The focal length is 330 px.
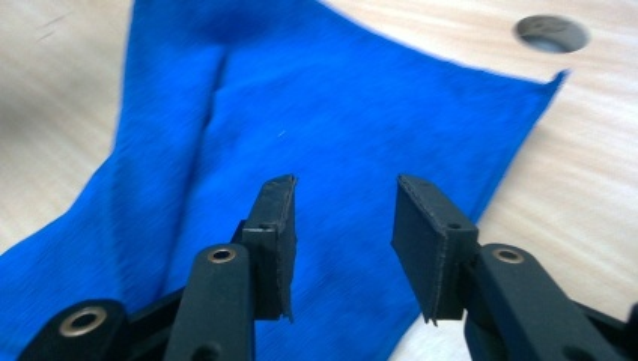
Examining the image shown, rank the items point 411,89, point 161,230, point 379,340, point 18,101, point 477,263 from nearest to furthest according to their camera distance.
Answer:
point 477,263 < point 379,340 < point 161,230 < point 411,89 < point 18,101

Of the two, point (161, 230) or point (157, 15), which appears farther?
point (157, 15)

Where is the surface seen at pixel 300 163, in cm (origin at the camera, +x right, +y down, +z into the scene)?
(-1.1, -1.0, 19.5)

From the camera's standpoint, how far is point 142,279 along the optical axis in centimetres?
15.0

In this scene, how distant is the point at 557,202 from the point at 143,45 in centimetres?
26.0

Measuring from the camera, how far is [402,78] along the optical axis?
22.3 centimetres

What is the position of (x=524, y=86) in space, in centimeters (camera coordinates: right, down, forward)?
(12.1, -5.5, 19.1)

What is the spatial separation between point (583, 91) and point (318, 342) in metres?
0.226

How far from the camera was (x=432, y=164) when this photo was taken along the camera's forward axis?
0.186 metres

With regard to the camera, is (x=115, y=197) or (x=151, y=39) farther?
(x=151, y=39)

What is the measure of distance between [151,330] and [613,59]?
0.308m

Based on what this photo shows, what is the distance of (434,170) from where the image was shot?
0.184 metres

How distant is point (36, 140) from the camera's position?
0.751 ft

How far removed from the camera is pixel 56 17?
328mm

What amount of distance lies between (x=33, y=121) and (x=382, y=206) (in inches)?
10.30

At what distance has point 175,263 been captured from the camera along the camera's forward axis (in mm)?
164

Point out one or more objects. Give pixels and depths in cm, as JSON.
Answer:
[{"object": "cloth", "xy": [339, 113], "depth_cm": 21.5}]

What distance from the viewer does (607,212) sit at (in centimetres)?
16.3
